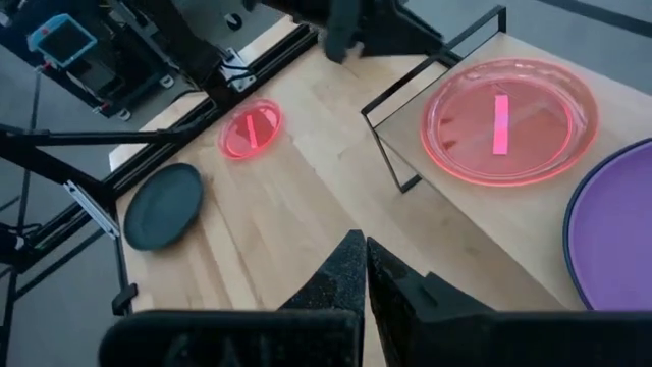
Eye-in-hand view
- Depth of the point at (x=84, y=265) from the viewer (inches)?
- About 79.0 in
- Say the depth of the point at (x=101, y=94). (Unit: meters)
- About 2.520 m
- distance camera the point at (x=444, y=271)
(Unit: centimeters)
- About 42.8 cm
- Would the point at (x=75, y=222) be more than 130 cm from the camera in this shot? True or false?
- False
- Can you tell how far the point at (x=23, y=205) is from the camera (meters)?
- About 2.690 m
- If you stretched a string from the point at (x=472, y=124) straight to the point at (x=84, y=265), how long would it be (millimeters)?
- About 2404 mm
